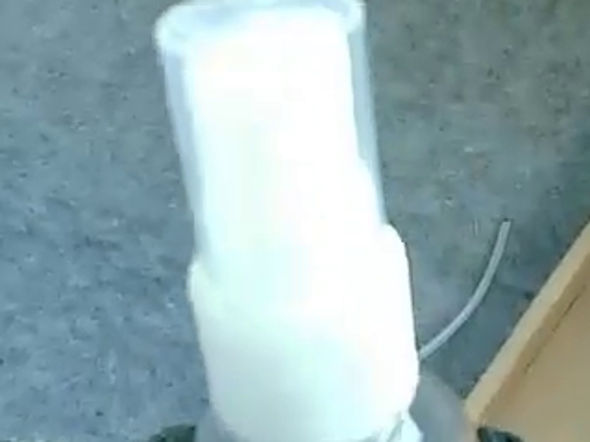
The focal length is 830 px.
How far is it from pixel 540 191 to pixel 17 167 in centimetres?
19.4

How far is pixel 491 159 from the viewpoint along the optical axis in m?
0.31

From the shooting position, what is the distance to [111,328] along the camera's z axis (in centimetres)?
28.8

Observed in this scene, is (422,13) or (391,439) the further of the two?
(422,13)

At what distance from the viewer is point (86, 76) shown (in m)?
0.34

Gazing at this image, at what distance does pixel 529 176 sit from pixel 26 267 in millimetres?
184

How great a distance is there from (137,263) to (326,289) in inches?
8.85

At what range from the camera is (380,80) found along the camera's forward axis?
33.2 centimetres

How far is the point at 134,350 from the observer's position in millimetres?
283

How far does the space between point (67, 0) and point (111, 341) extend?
157mm

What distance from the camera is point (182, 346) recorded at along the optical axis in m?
0.28

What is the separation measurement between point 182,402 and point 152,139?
0.349 feet

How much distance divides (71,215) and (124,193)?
21 millimetres

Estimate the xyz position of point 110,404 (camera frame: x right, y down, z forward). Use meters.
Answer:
(-0.060, 0.060, 0.275)

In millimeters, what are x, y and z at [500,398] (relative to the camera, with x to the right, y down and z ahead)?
(62, 54, 245)

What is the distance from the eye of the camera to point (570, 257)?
24.2 cm

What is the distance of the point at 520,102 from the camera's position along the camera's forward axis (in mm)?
322

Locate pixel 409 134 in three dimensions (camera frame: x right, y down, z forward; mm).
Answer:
(44, -33, 319)

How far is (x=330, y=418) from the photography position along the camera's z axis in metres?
0.09
